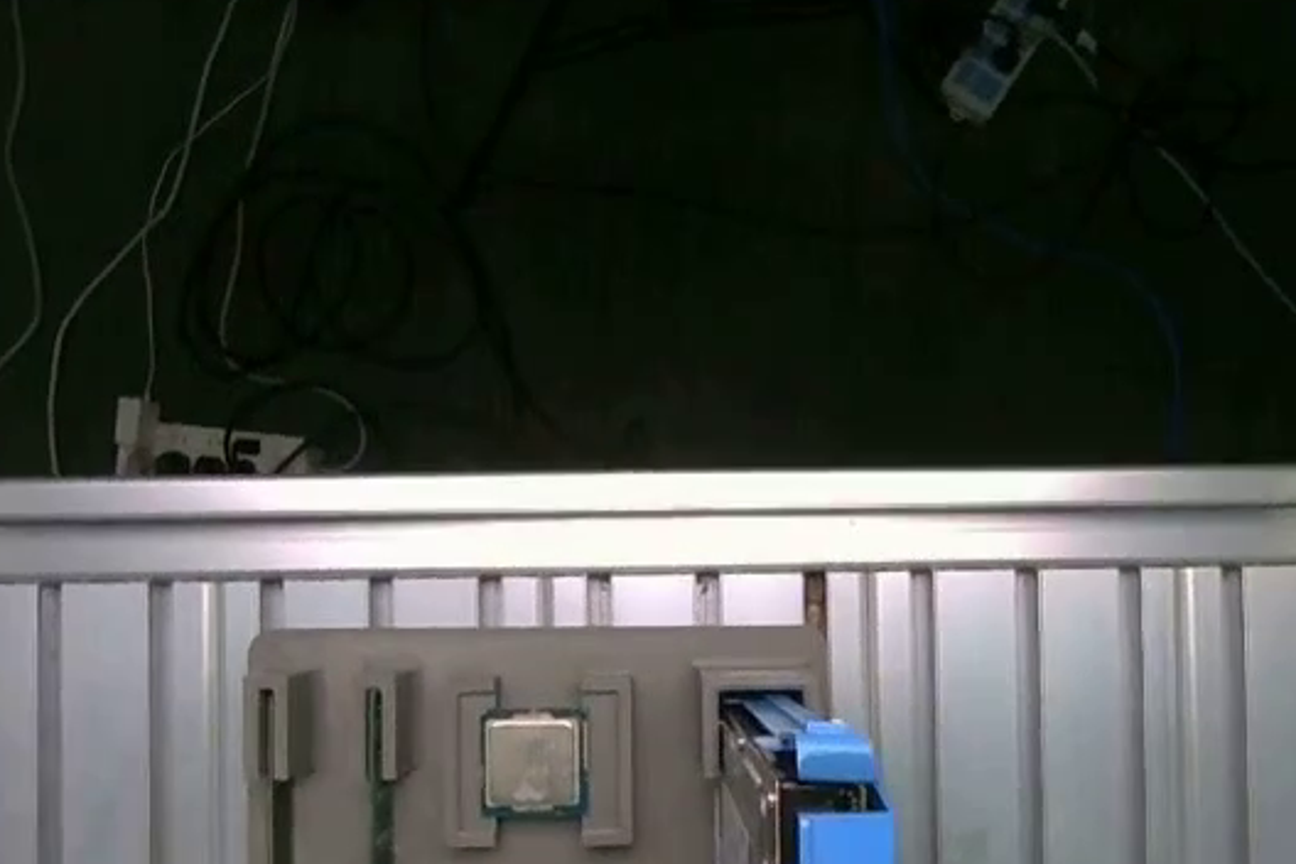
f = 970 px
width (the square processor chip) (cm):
3.5
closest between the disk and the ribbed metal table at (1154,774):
disk
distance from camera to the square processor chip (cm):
33.3
